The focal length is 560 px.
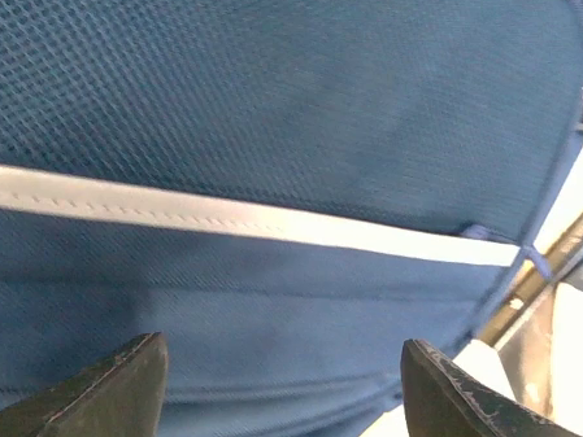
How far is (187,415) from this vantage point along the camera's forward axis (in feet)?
0.58

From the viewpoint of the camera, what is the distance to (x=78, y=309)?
14.2 cm

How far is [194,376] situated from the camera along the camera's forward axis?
0.17 meters

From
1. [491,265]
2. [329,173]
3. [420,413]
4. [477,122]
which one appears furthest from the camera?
[491,265]

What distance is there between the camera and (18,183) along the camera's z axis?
123 mm

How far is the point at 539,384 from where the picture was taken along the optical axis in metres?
0.38

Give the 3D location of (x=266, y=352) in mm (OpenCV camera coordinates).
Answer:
(-8, 43, 179)

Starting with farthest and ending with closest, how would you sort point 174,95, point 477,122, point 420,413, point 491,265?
point 491,265 → point 477,122 → point 174,95 → point 420,413

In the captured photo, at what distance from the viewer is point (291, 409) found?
201 mm

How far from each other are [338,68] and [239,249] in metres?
0.06

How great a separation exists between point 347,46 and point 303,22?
16mm

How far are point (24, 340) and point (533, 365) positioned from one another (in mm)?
336

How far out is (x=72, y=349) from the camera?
14.5 centimetres

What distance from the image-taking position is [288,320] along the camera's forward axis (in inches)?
7.08

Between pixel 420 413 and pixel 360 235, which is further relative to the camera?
pixel 360 235

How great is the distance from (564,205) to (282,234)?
0.26 meters

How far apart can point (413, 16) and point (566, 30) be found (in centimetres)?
7.7

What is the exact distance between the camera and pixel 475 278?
226 millimetres

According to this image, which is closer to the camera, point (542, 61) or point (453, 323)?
point (542, 61)

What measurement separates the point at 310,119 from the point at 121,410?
9.2 cm

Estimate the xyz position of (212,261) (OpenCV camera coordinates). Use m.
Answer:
(-0.022, 0.012, 0.157)

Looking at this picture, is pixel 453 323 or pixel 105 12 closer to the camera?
pixel 105 12

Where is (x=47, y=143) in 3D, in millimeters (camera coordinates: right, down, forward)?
(-53, -16, 125)
